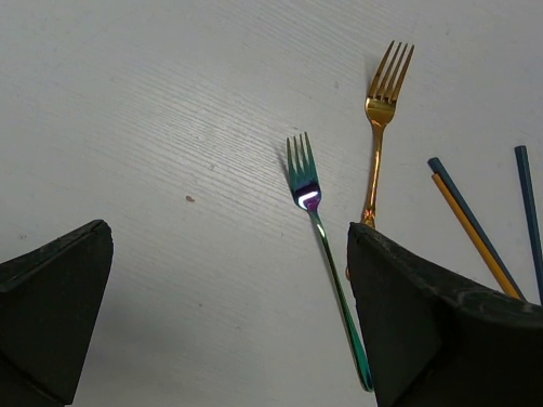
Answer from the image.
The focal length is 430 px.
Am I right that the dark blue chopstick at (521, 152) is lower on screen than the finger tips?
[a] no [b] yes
a
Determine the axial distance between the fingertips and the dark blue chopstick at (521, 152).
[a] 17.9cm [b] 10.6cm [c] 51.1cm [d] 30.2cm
a
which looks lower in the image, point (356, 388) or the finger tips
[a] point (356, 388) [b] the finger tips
a
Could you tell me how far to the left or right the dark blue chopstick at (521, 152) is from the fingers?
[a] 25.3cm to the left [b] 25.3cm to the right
b
